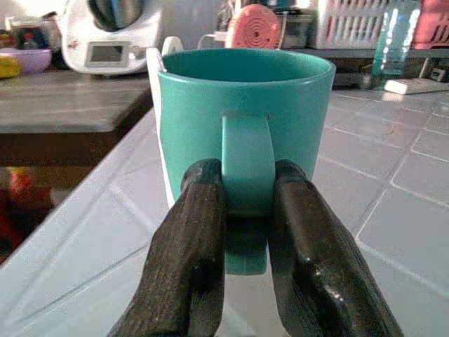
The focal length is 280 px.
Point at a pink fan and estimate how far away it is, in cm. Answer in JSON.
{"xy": [254, 26], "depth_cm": 67.5}
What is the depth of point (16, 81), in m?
0.795
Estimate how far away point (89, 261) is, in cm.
18.6
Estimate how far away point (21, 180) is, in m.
1.096
